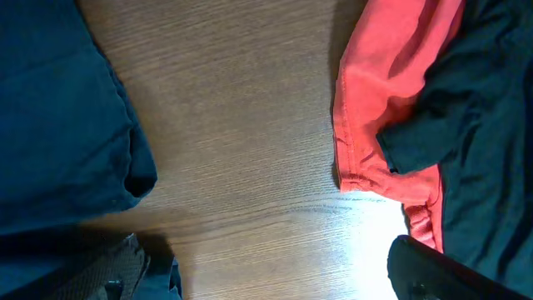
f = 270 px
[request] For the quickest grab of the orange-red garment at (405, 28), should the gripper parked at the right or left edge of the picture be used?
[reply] right
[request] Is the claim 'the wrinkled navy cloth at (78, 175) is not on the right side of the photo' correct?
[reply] yes
